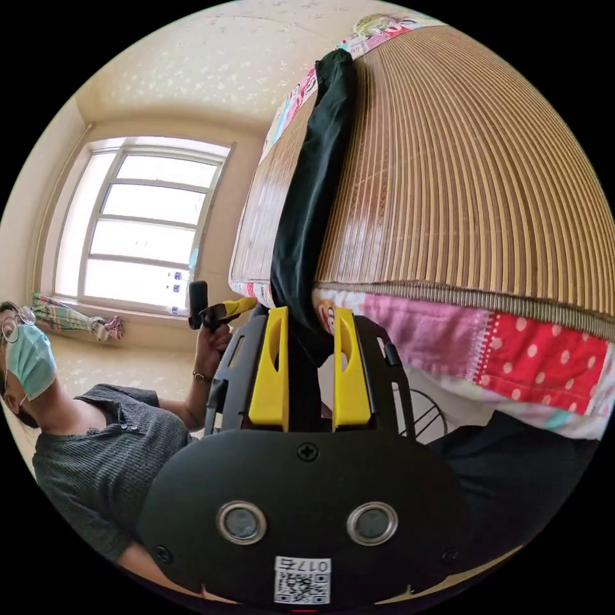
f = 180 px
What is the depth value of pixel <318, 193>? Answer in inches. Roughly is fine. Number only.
8

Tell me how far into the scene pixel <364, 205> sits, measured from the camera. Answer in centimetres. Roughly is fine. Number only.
16

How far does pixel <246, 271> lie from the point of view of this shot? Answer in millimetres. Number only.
589

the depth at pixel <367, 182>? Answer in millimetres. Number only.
159

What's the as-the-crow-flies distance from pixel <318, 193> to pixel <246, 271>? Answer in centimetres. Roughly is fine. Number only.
44

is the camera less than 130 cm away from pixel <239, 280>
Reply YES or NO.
YES

